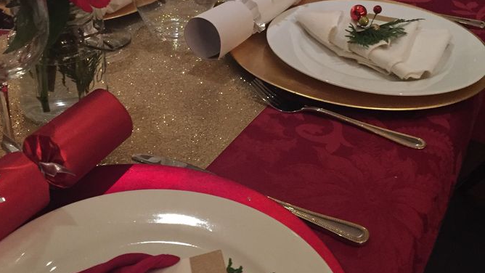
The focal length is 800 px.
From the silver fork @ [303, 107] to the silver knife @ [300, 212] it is 6.3 inches.
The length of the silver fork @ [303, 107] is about 7.0 inches.
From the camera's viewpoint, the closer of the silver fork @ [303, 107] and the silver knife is the silver knife.
